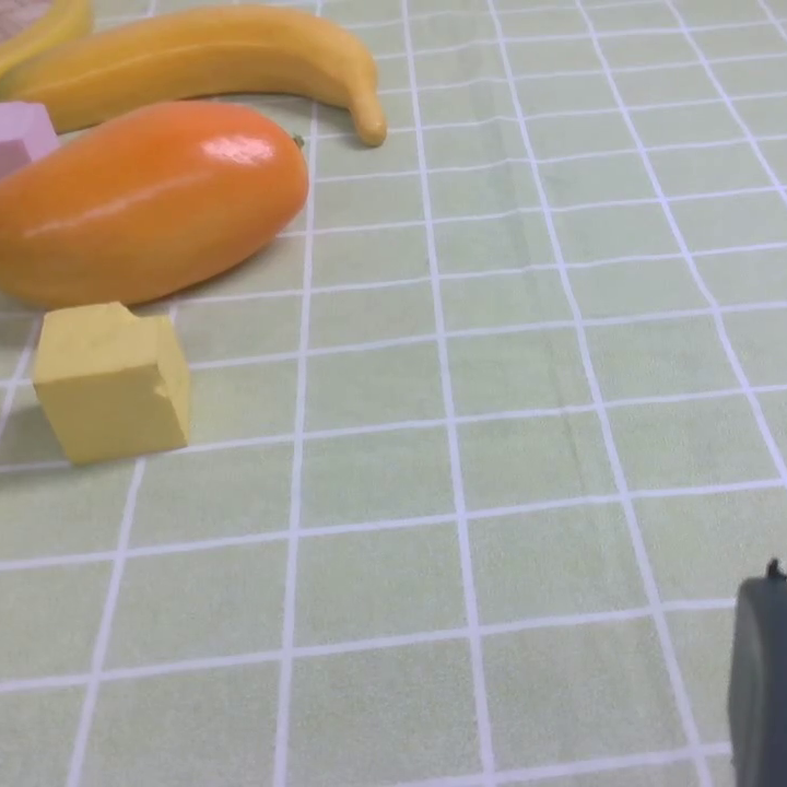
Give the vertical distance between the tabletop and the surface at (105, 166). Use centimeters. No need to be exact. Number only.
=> 5
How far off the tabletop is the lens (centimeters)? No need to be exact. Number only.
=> 22
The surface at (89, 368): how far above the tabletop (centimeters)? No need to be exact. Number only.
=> 3
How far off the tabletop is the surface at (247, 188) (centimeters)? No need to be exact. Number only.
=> 3
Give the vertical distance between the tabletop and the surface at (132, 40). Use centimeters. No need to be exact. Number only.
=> 3
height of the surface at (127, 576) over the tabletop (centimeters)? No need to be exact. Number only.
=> 0
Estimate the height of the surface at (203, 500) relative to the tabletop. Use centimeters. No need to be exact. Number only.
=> 0
